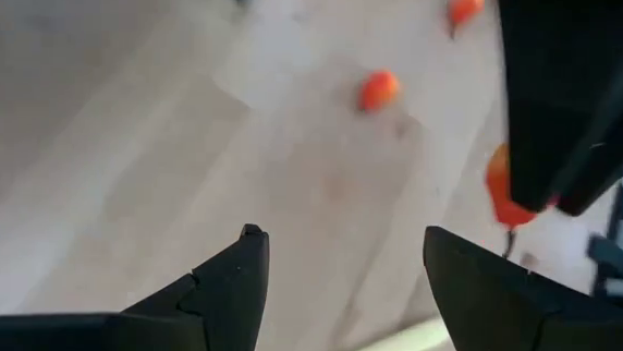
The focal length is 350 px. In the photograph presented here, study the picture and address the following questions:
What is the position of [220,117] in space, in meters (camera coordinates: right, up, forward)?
(-0.068, 0.043, 0.263)

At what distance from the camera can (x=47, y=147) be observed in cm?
22.4

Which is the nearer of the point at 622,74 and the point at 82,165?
the point at 622,74

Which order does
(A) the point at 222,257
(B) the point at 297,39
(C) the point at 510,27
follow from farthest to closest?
(B) the point at 297,39 > (C) the point at 510,27 > (A) the point at 222,257

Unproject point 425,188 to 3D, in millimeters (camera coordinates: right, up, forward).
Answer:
(99, -11, 308)

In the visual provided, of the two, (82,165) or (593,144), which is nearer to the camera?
(593,144)

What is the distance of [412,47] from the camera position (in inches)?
13.11

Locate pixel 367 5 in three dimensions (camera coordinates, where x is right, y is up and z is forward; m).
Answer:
(0.052, 0.157, 0.326)

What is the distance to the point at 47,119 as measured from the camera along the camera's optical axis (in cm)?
22.7

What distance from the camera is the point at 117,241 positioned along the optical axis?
0.741ft

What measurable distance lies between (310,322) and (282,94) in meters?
0.175

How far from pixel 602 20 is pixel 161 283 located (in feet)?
0.814

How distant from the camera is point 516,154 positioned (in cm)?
11.4

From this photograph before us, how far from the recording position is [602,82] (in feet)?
0.297

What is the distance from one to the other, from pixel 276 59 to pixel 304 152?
7.9 centimetres

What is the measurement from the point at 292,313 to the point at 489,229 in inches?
7.75

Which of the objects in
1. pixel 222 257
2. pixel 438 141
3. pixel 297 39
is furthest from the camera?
pixel 438 141

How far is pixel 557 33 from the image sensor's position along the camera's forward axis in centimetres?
9.6

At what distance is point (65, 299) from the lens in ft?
0.694

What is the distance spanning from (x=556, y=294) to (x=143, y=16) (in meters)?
0.293

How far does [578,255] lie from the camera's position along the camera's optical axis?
0.350 metres

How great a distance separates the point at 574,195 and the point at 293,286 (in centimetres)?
18.4

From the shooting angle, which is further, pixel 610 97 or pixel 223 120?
pixel 223 120
